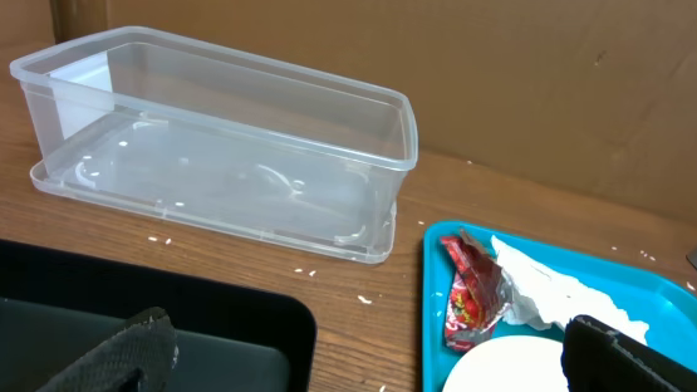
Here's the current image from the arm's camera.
- Compute the depth of the surface at (194,158) in camera coordinates. I need it in cm.
= 33.7
- Compute the depth of the surface at (491,289) in camera coordinates. I need it in cm.
= 31.6
- Compute the depth of the surface at (226,64) in camera coordinates. I need it in cm.
= 45.3
